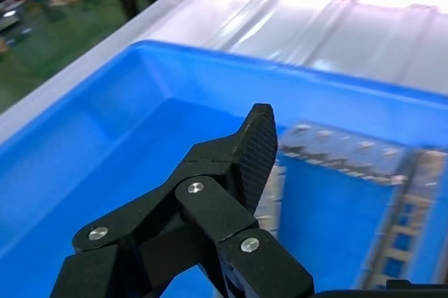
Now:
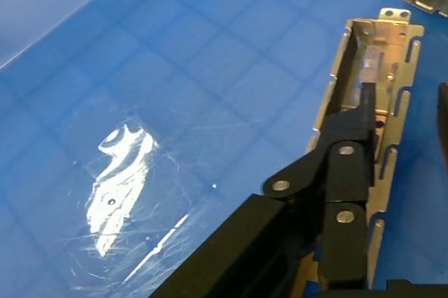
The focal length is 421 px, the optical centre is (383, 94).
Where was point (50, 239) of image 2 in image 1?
out of view
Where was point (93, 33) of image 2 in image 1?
[78, 208]
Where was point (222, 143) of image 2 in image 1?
hidden
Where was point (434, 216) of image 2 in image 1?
[307, 265]
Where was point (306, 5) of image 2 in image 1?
hidden
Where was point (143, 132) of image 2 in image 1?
hidden
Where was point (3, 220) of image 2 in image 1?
out of view
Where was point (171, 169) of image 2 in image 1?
hidden
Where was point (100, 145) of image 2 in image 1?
hidden
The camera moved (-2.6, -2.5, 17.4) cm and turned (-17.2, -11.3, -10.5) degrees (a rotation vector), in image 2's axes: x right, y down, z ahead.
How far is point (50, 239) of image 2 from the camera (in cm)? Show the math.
In image 1: out of view, so can't triangulate
Estimated depth ≈ 17.8 cm
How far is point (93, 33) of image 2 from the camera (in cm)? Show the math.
In image 1: (78, 208)
Lens distortion: small
Without the rotation = (78, 208) rotated by (17.2, 11.3, 10.5) degrees = (191, 31)
Disparity in x = 191 - 93 = 98 px
Pixels from centre = 191 - 383 = -192 px
Depth = (focal length * move right - pixels from centre * move ahead) / disparity = (421 * (-2.6) - (-192) * 17.4) / 98 = (-1094.6 - (-3340.8)) / 98 = 2246.2 / 98 = 22.9 cm
